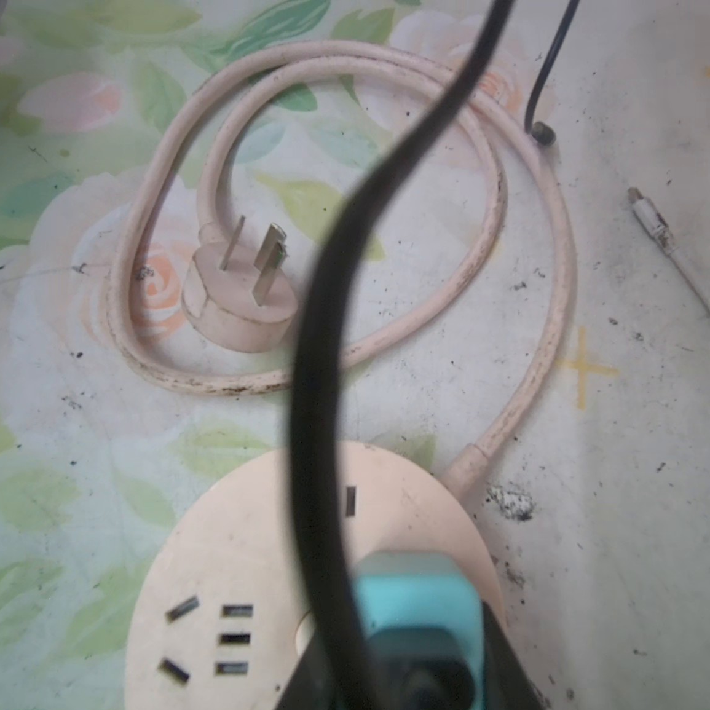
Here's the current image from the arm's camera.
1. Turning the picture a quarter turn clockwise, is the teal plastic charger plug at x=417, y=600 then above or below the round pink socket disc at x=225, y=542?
below
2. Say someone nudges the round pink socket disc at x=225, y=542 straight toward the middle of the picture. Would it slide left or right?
right
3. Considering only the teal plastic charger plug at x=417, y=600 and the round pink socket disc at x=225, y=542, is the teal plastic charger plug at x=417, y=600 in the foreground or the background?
the foreground
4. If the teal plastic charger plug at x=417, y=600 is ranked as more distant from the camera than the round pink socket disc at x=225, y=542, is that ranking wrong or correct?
wrong
